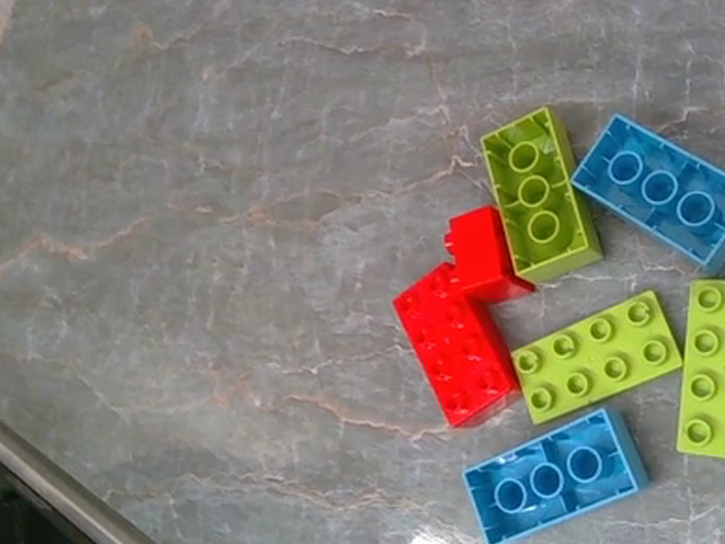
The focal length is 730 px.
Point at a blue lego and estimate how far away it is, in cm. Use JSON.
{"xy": [636, 172], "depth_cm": 28.7}
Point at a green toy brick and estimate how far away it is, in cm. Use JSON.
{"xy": [528, 153], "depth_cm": 30.5}
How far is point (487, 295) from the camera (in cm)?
30.3
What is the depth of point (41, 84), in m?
0.52
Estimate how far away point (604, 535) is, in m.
0.28
